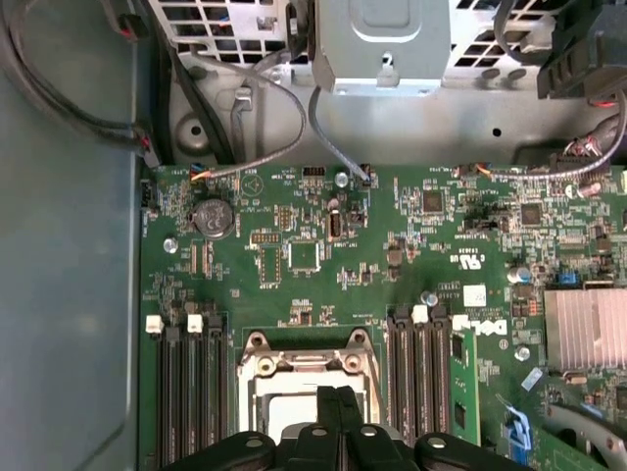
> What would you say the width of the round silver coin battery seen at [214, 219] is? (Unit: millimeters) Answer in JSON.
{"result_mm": 23}
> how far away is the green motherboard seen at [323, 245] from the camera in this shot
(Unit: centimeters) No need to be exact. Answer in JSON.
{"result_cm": 22}
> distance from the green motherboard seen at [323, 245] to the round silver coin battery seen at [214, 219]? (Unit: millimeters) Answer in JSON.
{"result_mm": 61}
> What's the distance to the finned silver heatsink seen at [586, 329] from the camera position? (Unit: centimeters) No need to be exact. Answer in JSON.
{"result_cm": 21}
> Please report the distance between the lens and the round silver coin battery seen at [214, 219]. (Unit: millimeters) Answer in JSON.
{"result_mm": 207}
